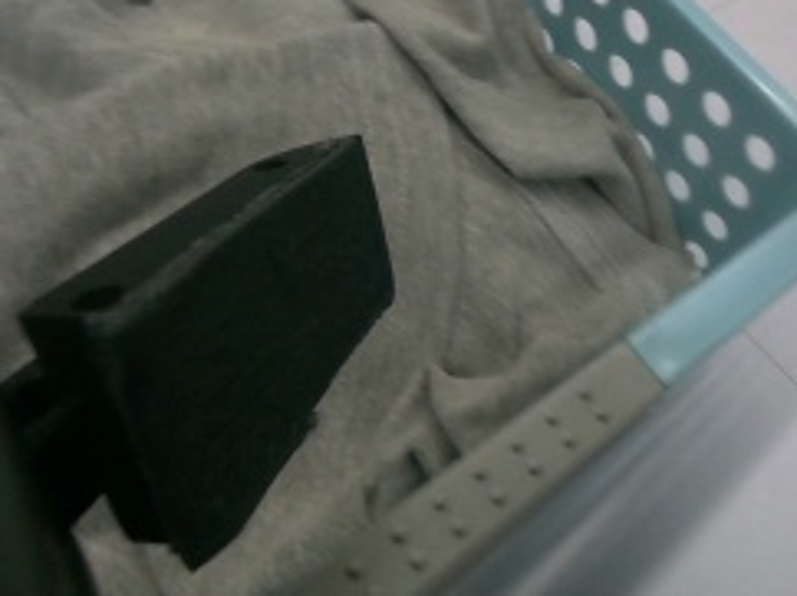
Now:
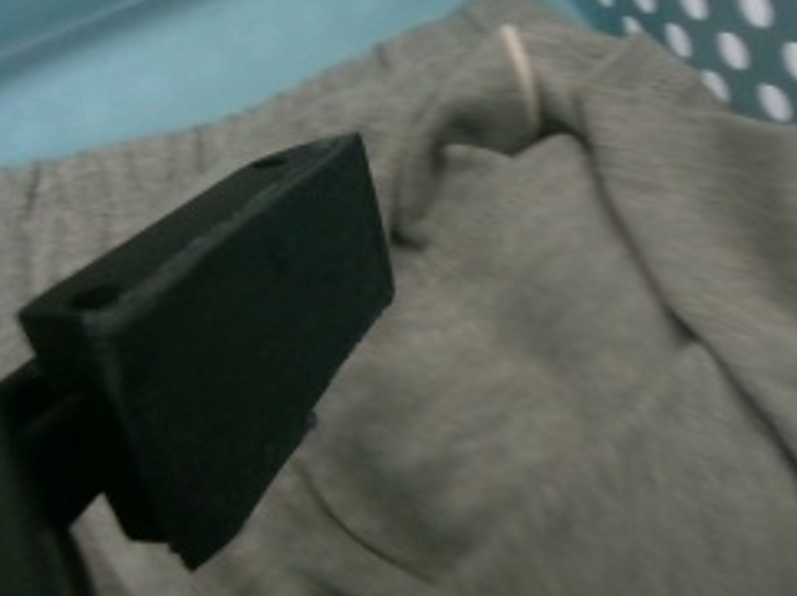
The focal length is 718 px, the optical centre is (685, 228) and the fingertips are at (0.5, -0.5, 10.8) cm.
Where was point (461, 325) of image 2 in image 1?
[184, 28]
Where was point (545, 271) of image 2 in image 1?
out of view
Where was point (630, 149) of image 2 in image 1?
out of view
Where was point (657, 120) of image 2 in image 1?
out of view
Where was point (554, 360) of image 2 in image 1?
[250, 28]
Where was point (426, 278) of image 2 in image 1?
[161, 9]
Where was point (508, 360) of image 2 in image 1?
[217, 38]
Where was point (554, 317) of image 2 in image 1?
[254, 0]
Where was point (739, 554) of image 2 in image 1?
[389, 155]
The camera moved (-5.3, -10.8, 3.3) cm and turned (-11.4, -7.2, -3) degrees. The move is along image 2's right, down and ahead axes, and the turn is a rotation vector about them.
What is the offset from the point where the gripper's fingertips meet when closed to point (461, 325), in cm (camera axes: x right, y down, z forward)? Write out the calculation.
Match in image 1: (184, 28)
Lens distortion: small
Corrected for the turn = (184, 28) rotated by (11.4, 7.2, 3) degrees = (290, -139)
Disparity in y = -139 - 325 = -464 px
Pixels from centre = -139 - 228 = -367 px
Depth = (focal length * move down - pixels from centre * move ahead) / disparity = (718 * (-10.8) - (-367) * 3.3) / (-464) = (-7754.4 - (-1211.1)) / (-464) = -6543.3 / (-464) = 14.1 cm
Right of the camera = (x - centre x) * depth / focal length = (461 - 685) * 14.1 / 718 = -4.4 cm
Down from the camera = (y - centre y) * depth / focal length = (325 - 228) * 14.1 / 718 = 1.9 cm
Offset = (right, down, depth) - fingertips = (-4.4, 1.9, 14.1) - (0.5, -0.5, 10.8) = (-4.9, 2.4, 3.3) cm
Between the fingers? no
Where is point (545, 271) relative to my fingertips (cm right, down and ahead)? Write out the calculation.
Match in image 1: out of view, so can't triangulate
Depth by eye ~ 13.6 cm
Right of the camera = (x - centre x) * depth / focal length = (545 - 685) * 13.6 / 718 = -2.7 cm
Down from the camera = (y - centre y) * depth / focal length = (271 - 228) * 13.6 / 718 = 0.8 cm
Offset = (right, down, depth) - fingertips = (-2.7, 0.8, 13.6) - (0.5, -0.5, 10.8) = (-3.2, 1.3, 2.8) cm
Between the fingers? no
